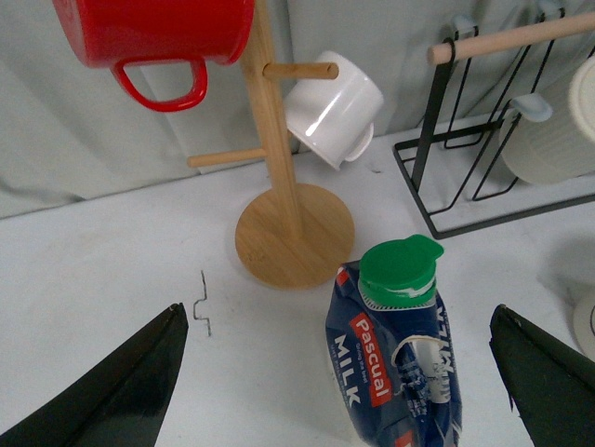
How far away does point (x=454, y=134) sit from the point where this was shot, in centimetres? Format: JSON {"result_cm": 44.6}
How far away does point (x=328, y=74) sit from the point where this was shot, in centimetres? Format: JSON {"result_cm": 17.6}
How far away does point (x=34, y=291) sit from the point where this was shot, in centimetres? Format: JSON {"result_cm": 40.2}
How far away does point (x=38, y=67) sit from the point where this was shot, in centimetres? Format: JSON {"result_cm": 28.0}
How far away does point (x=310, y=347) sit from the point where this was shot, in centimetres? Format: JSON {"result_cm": 34.1}
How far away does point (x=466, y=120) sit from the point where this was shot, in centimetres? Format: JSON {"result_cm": 44.3}
